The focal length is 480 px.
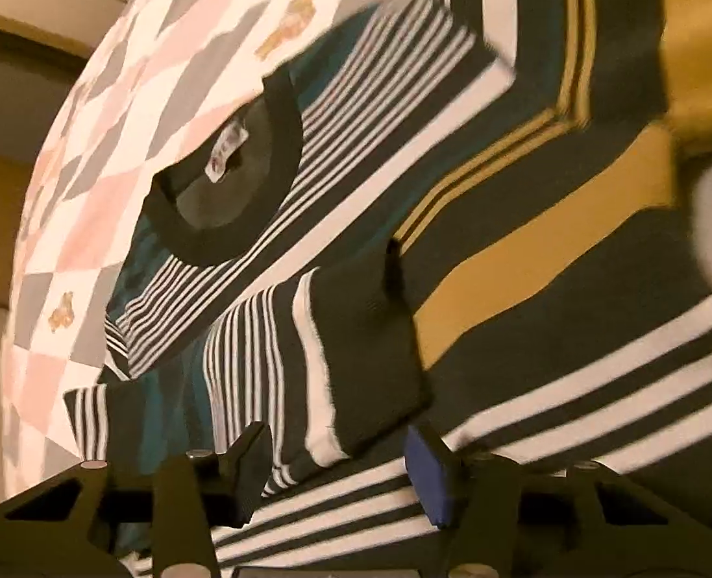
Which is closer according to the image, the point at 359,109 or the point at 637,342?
the point at 637,342

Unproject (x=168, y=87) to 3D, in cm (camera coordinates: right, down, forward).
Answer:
(-20.9, -23.3, 49.2)

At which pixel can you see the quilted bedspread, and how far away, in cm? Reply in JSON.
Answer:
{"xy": [154, 80], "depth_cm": 53.2}

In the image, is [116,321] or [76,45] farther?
[76,45]

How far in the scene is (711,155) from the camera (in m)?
0.132

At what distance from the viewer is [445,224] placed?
19.6 centimetres

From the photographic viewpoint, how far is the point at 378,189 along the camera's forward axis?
0.236 metres

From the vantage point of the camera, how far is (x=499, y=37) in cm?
19.5

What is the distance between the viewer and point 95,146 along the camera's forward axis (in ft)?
2.121

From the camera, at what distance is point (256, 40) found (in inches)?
14.93

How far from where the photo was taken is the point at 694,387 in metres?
0.113

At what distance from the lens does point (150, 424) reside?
1.111ft

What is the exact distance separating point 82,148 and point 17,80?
265.5 centimetres

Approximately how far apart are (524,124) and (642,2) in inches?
3.03

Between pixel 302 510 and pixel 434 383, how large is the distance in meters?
0.100

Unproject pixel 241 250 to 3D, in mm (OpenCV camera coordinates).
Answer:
(-75, -26, 314)

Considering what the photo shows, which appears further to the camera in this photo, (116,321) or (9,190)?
(9,190)

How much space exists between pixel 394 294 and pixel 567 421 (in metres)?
0.096
